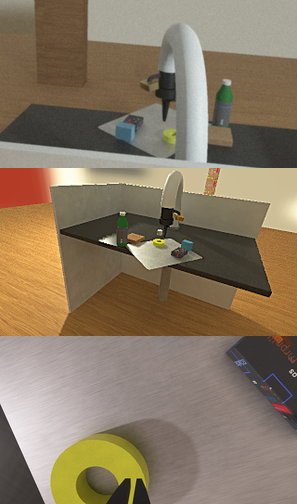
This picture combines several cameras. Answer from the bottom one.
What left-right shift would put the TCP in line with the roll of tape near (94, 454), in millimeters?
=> For the roll of tape near (94, 454): 30 millimeters left.
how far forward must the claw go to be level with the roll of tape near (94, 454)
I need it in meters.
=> About 0.037 meters, forward only.
